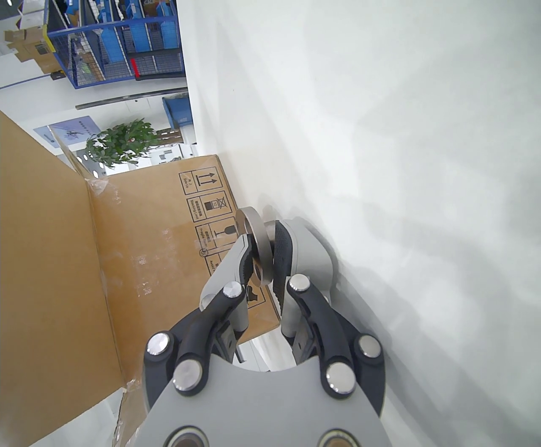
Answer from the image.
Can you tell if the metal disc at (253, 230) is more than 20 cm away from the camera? no
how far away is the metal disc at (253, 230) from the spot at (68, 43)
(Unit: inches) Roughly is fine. 145
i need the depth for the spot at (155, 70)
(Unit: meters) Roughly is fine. 2.77
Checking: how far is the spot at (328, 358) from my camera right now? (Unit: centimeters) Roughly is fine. 7
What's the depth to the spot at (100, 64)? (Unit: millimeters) 2335
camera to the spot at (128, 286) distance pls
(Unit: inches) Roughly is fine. 8
